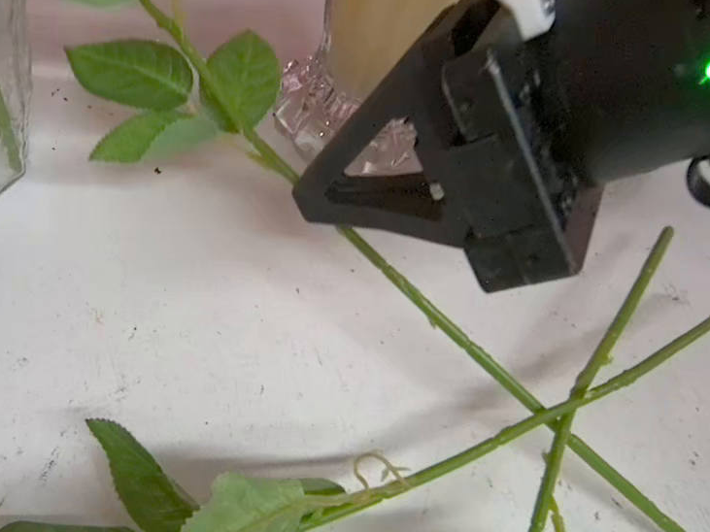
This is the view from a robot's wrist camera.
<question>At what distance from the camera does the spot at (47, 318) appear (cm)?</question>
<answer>Close to 25.7 cm.</answer>
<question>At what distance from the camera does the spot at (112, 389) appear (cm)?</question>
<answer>Close to 25.1 cm.</answer>
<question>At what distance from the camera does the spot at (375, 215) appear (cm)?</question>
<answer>Close to 25.3 cm.</answer>
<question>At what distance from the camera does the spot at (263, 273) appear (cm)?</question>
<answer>Close to 32.1 cm.</answer>
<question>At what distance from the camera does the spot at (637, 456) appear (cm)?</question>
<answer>Close to 35.2 cm.</answer>
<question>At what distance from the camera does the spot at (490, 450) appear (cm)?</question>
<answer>Close to 31.2 cm.</answer>
